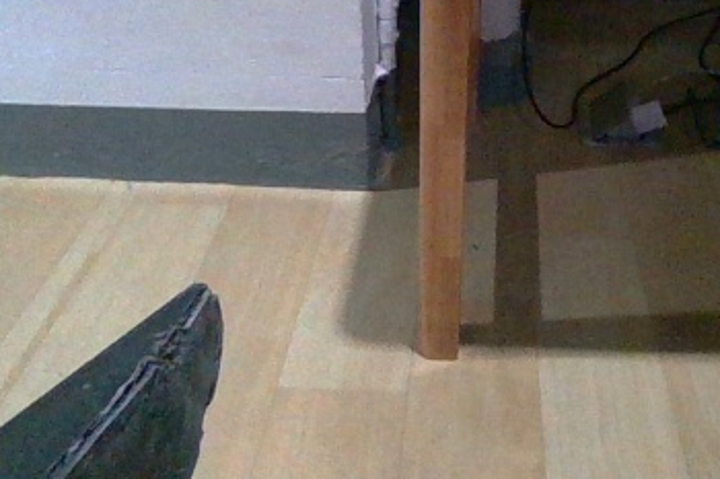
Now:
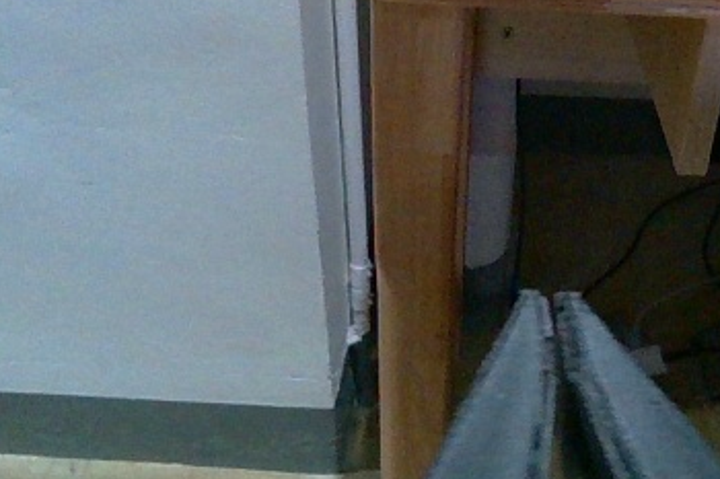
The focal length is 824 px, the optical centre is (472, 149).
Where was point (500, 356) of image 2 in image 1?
on the gripper
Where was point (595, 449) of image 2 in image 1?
on the gripper
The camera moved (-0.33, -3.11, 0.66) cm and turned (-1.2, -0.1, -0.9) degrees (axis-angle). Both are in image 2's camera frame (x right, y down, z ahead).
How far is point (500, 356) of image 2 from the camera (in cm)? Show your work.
In image 1: it moves with the camera, so can't triangulate
Depth ≈ 8.6 cm
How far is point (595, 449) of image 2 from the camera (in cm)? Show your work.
In image 1: it moves with the camera, so can't triangulate
Depth ≈ 7.7 cm
